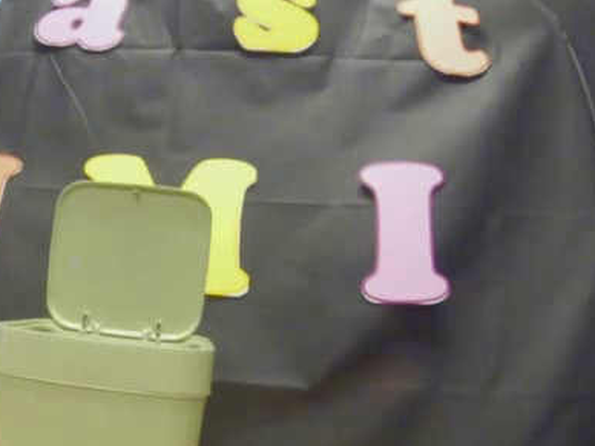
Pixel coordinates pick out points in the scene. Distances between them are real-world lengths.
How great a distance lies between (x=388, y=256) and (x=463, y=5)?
75.4cm

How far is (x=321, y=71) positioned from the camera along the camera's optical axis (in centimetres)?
104.0

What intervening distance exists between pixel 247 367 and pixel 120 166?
51.9cm

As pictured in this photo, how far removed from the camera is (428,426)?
0.828 metres

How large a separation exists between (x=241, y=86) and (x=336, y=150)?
0.851ft

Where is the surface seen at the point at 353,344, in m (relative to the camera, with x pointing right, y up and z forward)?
(0.108, -0.243, 0.864)

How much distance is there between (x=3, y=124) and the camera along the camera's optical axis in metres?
0.920

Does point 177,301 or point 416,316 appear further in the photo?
point 416,316

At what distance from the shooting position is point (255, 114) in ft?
3.310

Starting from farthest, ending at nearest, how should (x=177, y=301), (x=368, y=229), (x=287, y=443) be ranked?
1. (x=368, y=229)
2. (x=287, y=443)
3. (x=177, y=301)

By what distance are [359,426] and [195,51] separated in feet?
3.116

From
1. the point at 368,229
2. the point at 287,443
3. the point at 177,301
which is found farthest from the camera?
the point at 368,229

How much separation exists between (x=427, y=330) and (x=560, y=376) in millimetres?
320

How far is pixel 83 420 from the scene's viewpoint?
1.121 feet

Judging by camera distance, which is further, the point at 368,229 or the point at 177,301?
the point at 368,229

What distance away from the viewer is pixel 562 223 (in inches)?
36.09

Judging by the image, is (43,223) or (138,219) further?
(43,223)

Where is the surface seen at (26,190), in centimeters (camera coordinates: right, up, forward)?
(-54.2, 8.8, 88.6)

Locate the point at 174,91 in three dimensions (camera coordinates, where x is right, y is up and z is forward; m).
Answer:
(-0.252, 0.331, 1.009)

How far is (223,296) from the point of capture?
0.891 m

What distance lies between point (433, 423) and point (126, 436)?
2.185 feet

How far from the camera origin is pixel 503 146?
0.961m

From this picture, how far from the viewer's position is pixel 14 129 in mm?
922
